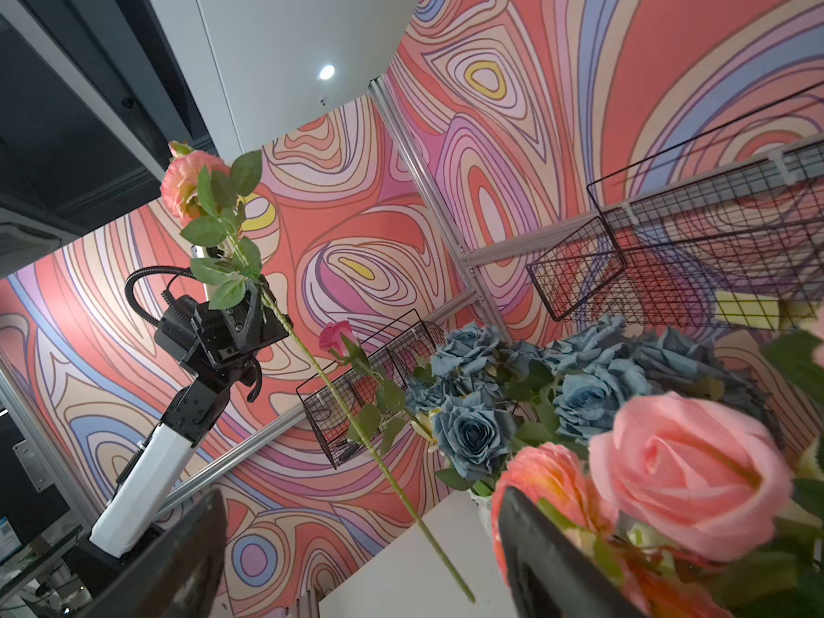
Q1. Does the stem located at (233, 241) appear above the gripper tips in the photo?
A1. yes

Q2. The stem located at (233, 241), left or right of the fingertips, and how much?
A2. left: 0.145 metres

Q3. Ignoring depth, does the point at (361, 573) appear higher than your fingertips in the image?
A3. no

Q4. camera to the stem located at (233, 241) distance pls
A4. around 0.371 metres

